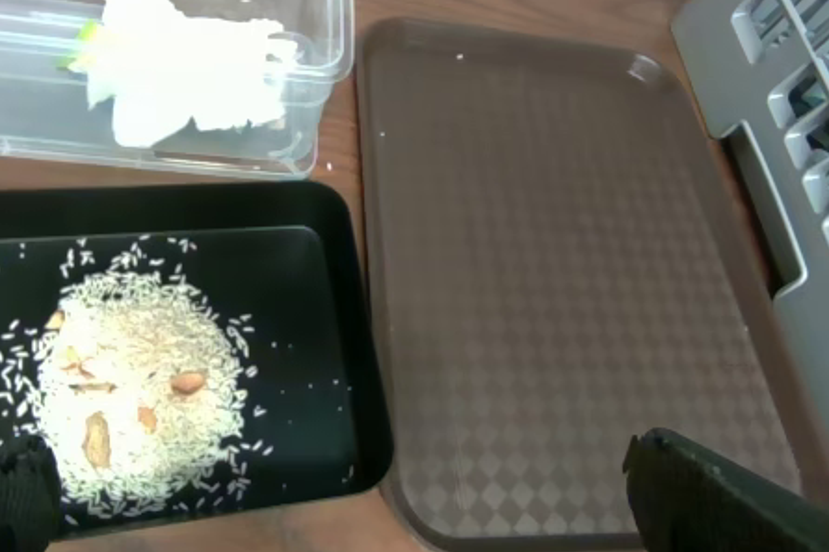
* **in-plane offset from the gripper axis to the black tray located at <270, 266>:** Left: 0.04 meters, then down: 0.11 meters.
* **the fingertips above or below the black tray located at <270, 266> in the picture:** Below.
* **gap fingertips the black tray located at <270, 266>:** 0.30 meters.
